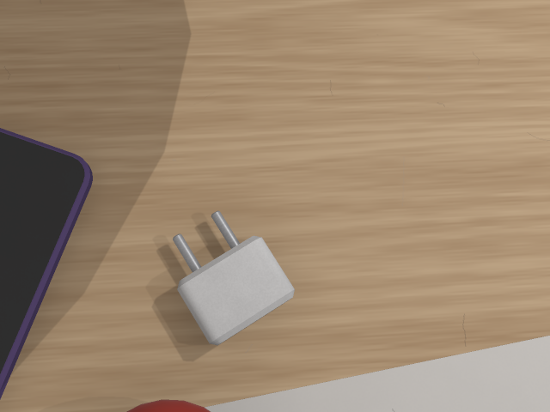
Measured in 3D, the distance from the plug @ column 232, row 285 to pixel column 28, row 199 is 9.5 cm.
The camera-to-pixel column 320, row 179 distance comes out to 27.9 cm.
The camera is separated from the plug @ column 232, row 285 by 24.9 cm.
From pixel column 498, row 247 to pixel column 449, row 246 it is 2.3 cm.
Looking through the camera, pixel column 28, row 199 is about 26.0 cm away.
